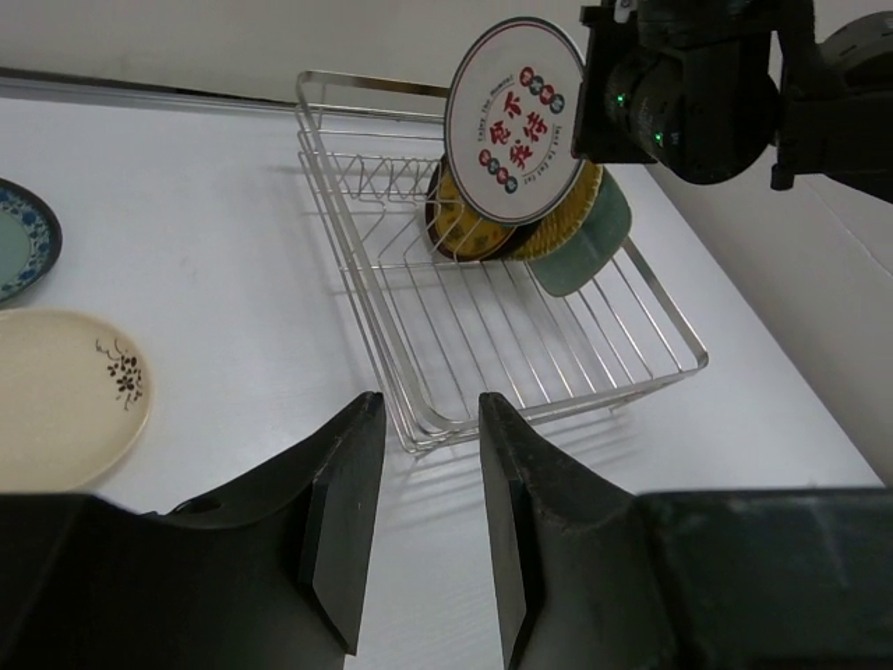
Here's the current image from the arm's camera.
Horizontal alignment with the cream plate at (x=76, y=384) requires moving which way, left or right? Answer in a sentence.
The lateral correction needed for the cream plate at (x=76, y=384) is to the left.
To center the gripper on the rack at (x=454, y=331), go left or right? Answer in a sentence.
Horizontally, the rack at (x=454, y=331) is offset from the gripper to the right.
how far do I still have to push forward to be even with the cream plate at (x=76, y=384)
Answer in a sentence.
The forward offset of the cream plate at (x=76, y=384) from the gripper's fingertips along the gripper's pointing direction is 14.7 centimetres.
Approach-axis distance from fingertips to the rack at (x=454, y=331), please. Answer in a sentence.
Looking down the gripper's axis, the fingertips are behind the rack at (x=454, y=331) by 28.4 centimetres.
